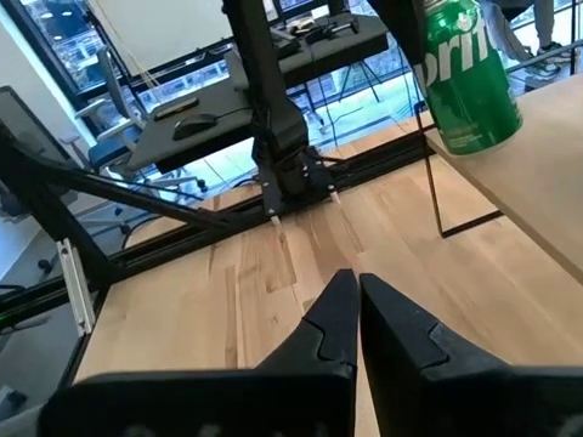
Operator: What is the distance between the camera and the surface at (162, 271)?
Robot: 0.68 metres.
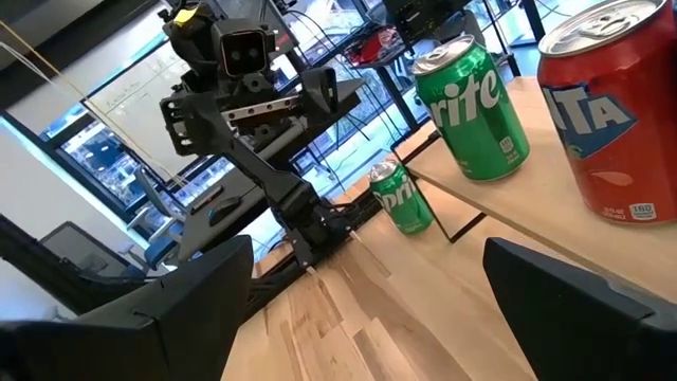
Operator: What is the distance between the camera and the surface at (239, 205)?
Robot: 1.05 metres.
